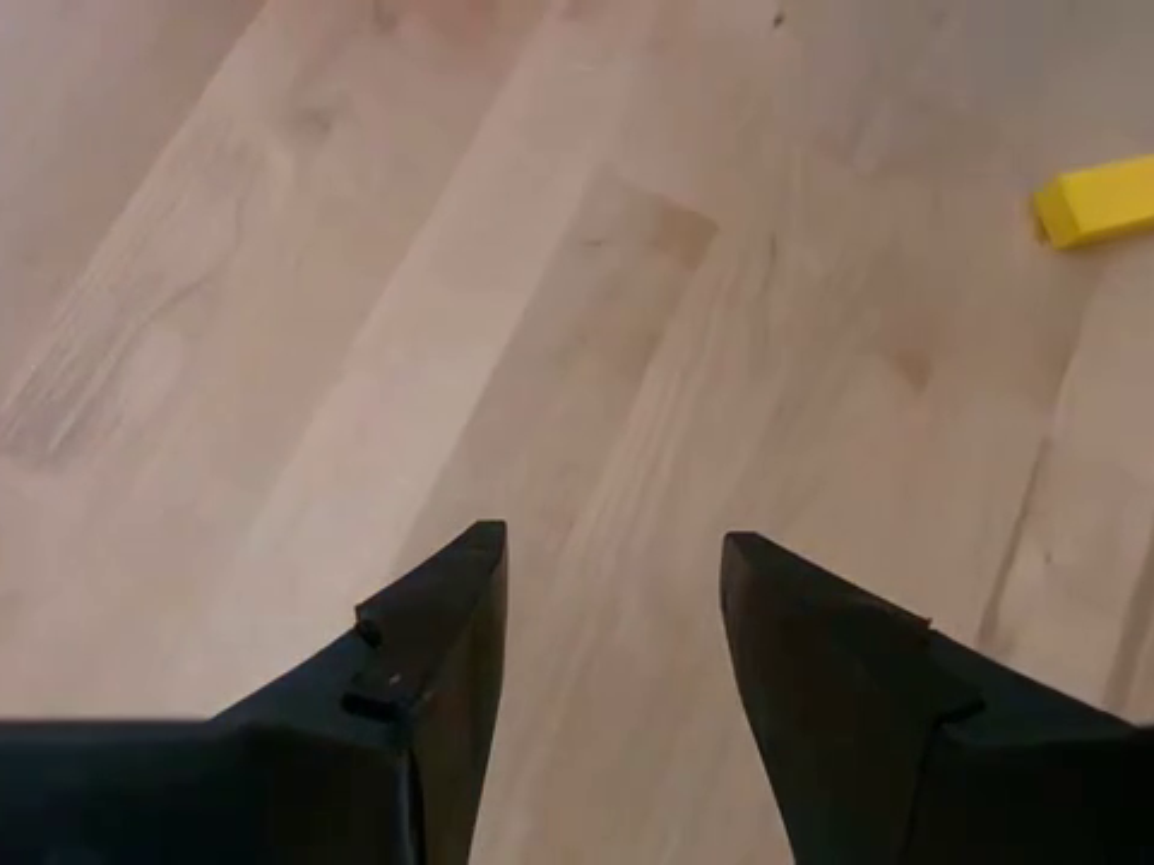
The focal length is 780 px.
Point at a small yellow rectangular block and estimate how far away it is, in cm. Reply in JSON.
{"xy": [1123, 195], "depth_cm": 28.4}
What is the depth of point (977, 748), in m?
0.055
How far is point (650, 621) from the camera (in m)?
0.252
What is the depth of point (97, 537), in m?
0.245
